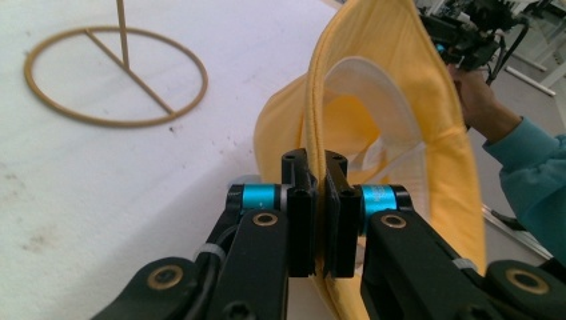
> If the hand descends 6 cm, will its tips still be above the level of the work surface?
Yes.
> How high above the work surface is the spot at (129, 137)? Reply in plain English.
Relative to the work surface, the height of the spot at (129, 137) is 0.0 cm.
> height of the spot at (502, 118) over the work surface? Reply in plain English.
Relative to the work surface, the height of the spot at (502, 118) is 3.3 cm.
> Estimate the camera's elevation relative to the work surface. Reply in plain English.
The lens's height over the work surface is 20.4 cm.
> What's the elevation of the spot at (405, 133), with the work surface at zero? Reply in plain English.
The spot at (405, 133) is 7.9 cm above the work surface.
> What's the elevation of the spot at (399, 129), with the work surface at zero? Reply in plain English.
Relative to the work surface, the height of the spot at (399, 129) is 8.0 cm.
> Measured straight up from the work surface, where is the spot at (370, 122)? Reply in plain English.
Relative to the work surface, the height of the spot at (370, 122) is 7.3 cm.
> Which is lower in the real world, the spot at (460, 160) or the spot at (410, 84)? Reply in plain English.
The one that's lower is the spot at (460, 160).
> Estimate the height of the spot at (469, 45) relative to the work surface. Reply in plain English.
Relative to the work surface, the height of the spot at (469, 45) is 9.9 cm.
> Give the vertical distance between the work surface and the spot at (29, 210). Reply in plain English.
Measured up from the work surface, the spot at (29, 210) is at 0.0 cm.
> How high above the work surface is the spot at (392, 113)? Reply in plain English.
The spot at (392, 113) is 8.8 cm above the work surface.
